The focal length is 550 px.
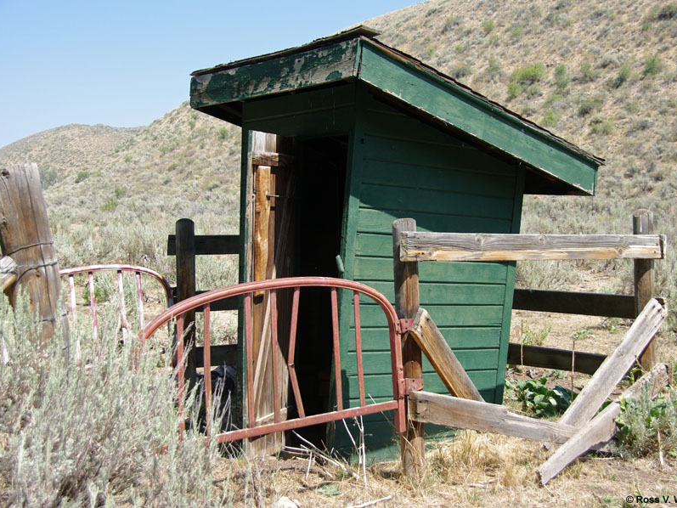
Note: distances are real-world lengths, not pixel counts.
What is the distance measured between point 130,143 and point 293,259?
154ft

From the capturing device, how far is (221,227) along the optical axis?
16.0 m

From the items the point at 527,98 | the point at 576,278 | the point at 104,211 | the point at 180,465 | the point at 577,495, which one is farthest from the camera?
the point at 527,98

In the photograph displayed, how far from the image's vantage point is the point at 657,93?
79.0 ft

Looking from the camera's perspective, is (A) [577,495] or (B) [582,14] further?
(B) [582,14]

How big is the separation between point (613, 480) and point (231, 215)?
1732 centimetres

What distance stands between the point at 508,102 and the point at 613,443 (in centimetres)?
2780

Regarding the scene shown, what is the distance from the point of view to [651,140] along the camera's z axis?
72.1ft

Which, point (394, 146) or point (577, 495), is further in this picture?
point (394, 146)

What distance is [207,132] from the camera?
41.9 meters

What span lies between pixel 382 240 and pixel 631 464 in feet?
7.69

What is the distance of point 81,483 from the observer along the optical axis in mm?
2221

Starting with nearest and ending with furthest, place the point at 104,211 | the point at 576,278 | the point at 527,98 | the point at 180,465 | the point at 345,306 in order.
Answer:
the point at 180,465
the point at 345,306
the point at 576,278
the point at 104,211
the point at 527,98

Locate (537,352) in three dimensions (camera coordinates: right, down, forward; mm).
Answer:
(1960, 976, 5426)

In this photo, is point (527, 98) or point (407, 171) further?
point (527, 98)

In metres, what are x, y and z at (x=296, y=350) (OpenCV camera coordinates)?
(-0.46, 1.05, 6.04)

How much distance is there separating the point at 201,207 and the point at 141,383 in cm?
2080

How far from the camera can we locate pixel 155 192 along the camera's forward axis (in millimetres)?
33158

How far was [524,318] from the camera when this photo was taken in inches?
356

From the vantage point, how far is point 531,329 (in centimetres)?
832

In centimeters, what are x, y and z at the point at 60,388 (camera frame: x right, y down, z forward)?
(-111, 54, 224)

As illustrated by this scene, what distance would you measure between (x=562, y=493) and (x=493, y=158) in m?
2.65

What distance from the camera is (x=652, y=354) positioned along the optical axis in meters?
4.48
